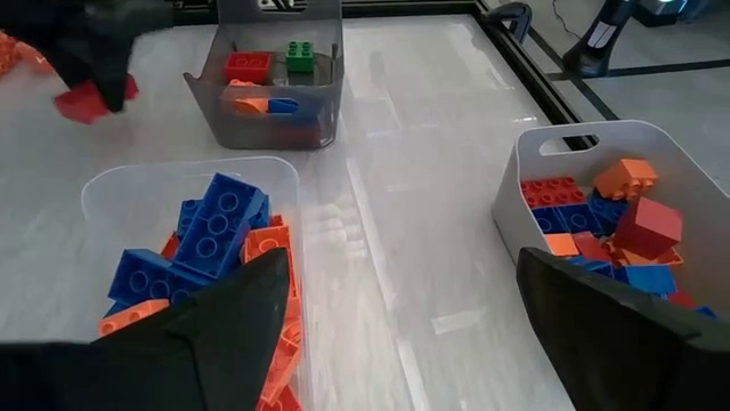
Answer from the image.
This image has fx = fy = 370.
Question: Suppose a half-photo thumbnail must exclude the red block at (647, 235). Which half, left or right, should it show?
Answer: left

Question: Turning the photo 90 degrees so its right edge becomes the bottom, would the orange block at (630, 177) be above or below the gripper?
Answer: below

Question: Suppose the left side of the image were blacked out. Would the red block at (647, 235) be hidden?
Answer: no

